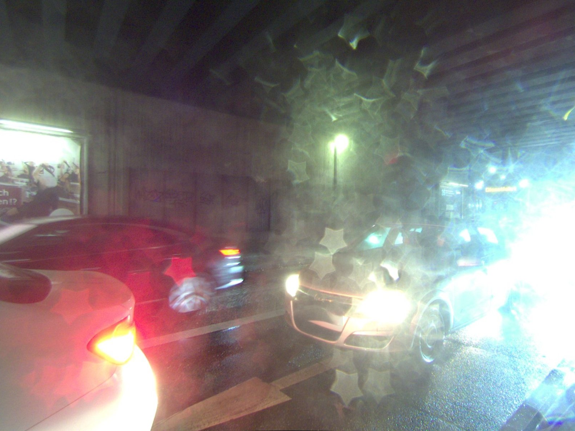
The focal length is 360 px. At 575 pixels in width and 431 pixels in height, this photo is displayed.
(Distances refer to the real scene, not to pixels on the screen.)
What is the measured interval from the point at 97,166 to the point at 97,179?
0.35 metres

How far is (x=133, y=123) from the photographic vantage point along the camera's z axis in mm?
10608

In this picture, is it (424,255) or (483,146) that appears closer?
(424,255)

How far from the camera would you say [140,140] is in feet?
35.4

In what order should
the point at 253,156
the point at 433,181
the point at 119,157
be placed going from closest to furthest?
the point at 119,157 < the point at 253,156 < the point at 433,181

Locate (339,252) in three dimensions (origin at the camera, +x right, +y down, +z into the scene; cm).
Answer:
(72, 49, 492)

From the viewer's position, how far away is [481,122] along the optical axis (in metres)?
15.3

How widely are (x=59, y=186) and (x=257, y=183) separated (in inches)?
254

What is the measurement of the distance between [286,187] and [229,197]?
2730 mm

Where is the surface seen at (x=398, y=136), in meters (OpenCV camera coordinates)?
(5.75, -3.95, 18.41)

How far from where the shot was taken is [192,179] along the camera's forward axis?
1190 cm

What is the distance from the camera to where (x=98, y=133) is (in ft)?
32.8

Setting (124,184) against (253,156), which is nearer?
(124,184)

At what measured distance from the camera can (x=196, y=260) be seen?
203 inches

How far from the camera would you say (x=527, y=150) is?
21801mm

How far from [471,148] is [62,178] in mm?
20984

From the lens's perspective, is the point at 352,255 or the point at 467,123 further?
the point at 467,123

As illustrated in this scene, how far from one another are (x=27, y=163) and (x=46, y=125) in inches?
42.1

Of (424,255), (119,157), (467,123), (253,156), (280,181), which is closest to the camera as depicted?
(424,255)

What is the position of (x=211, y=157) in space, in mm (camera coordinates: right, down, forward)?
(-2635, -1925, 12329)

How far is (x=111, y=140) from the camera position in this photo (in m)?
10.3

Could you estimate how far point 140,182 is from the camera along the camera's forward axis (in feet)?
35.4

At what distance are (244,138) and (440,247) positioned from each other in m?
9.95
